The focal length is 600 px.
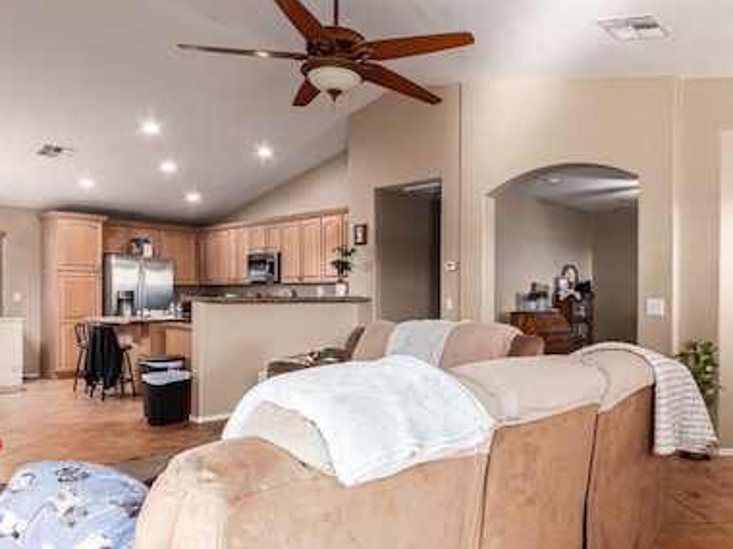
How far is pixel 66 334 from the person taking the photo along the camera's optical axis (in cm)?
840

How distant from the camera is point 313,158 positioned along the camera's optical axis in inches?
317

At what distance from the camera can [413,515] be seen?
127cm

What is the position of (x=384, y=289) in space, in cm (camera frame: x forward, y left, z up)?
(660, -21, -18)

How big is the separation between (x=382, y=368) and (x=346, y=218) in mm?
6351

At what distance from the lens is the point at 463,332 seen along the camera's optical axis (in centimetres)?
368

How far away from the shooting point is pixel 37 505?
152 cm

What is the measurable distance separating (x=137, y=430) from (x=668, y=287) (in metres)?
4.47

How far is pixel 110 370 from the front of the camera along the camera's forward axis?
22.2 feet

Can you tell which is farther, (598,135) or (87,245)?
(87,245)

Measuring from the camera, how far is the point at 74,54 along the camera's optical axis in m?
5.31

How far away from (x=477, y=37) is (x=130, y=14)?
8.60 ft

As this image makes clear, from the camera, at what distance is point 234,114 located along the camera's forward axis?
658cm

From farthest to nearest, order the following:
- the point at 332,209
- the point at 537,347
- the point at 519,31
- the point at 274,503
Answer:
the point at 332,209
the point at 519,31
the point at 537,347
the point at 274,503

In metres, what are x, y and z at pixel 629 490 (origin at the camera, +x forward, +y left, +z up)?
(2.12, -0.98, -0.80)

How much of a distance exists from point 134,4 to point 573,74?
338cm

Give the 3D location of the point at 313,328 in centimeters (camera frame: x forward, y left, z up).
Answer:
(635, 54, -58)

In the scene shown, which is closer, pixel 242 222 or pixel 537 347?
pixel 537 347

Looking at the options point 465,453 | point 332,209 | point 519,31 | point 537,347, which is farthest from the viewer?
point 332,209

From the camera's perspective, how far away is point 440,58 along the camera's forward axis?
494 cm

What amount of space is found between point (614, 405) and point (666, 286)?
294cm

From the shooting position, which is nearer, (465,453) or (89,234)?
(465,453)

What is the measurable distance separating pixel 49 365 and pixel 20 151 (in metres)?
3.11
